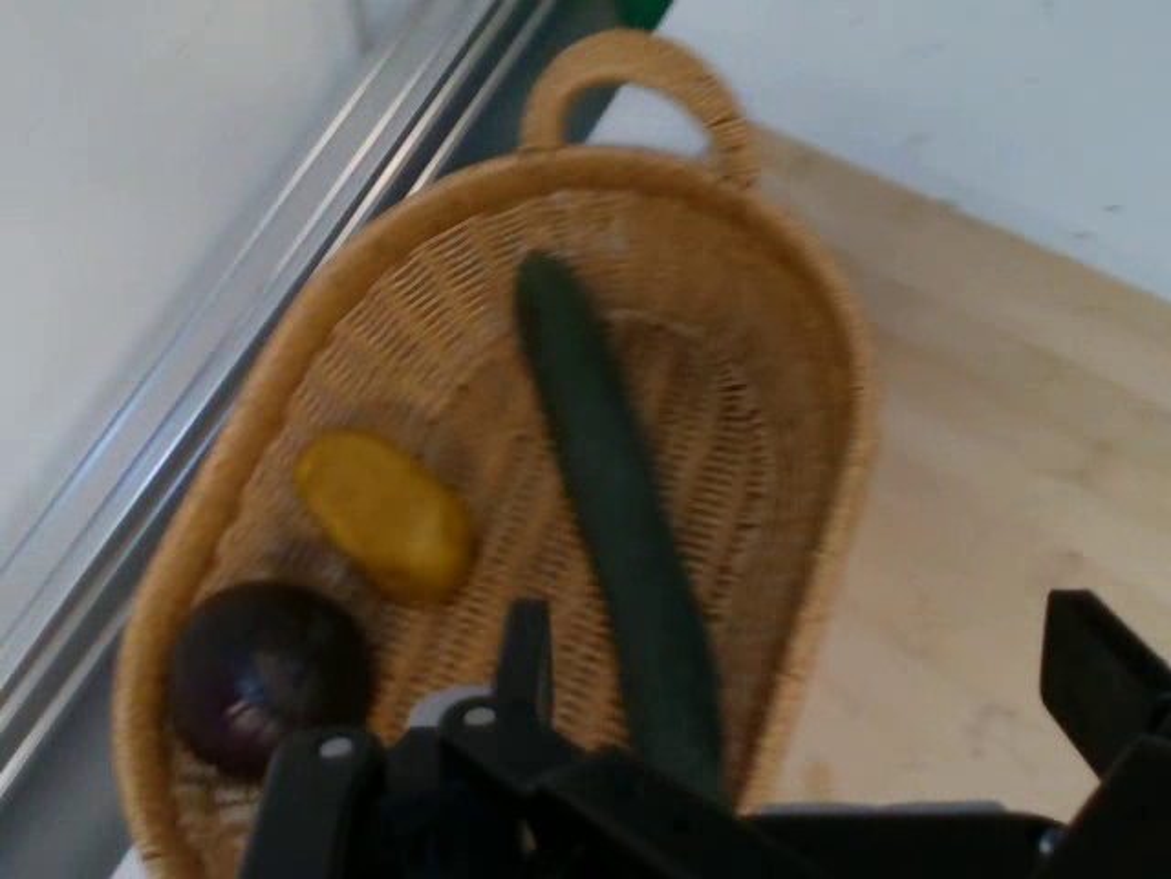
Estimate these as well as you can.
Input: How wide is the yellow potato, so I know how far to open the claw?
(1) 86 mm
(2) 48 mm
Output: 2
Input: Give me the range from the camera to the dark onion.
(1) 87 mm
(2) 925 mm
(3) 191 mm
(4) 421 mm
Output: 4
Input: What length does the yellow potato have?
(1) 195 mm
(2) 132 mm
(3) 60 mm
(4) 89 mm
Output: 4
